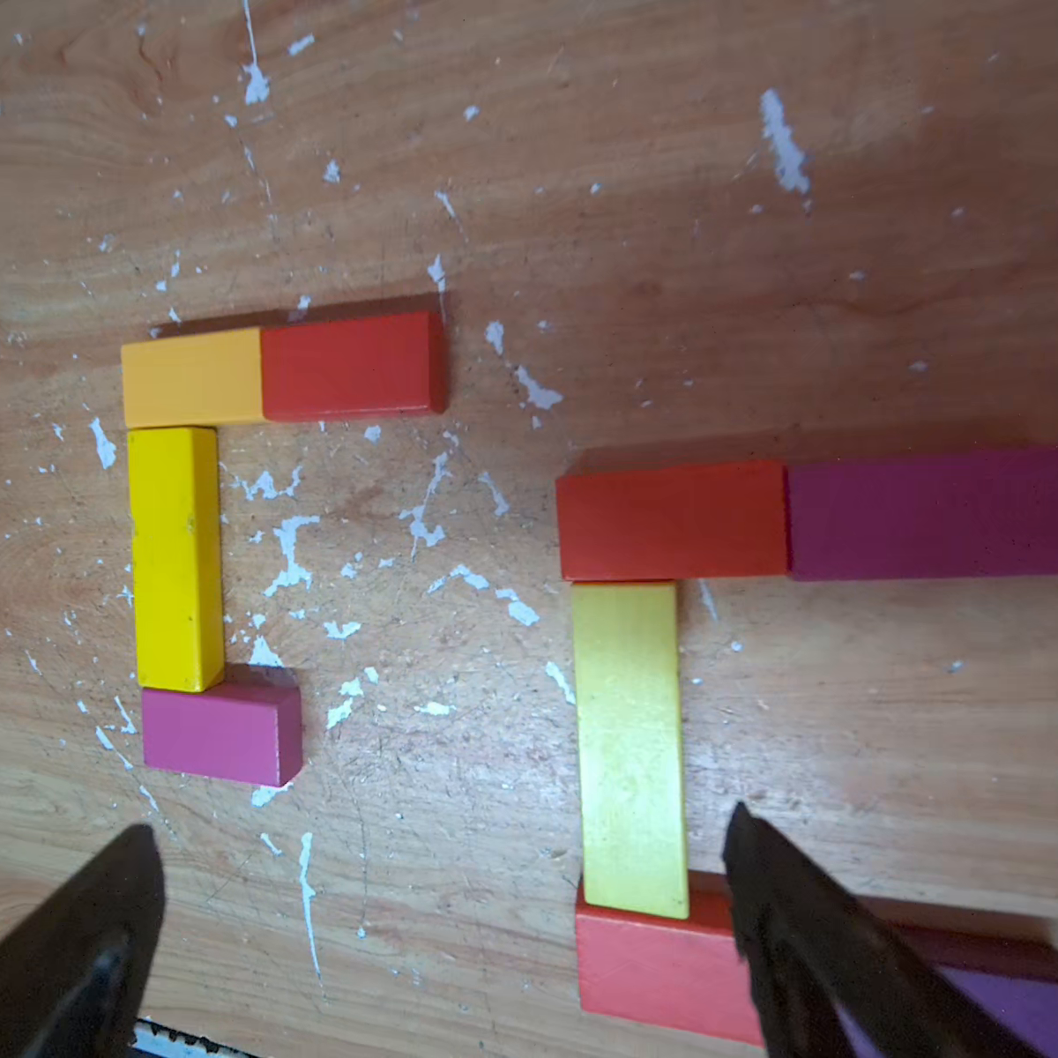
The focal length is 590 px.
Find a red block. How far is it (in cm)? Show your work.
Location: (353, 368)
Edges: (262, 372), (446, 361)
Apparent size = √((446 - 262)² + (372 - 361)²) = 184 px
Actual size ≈ 6.3 cm
Depth = focal length · actual size / apparent size = 590 · 6.3 / 184 = 20.2 cm
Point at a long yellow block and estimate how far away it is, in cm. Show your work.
Location: (624, 614)
Edges: (623, 584), (636, 910)
Apparent size = √((636 - 623)² + (910 - 584)²) = 326 px
Actual size ≈ 8.8 cm
Depth = focal length · actual size / apparent size = 590 · 8.8 / 326 = 15.9 cm
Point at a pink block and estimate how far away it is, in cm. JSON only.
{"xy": [230, 733], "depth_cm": 21.3}
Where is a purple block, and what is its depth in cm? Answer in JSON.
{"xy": [983, 512], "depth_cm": 14.1}
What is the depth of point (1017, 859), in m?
0.154
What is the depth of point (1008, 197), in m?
0.148
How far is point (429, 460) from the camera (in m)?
0.199
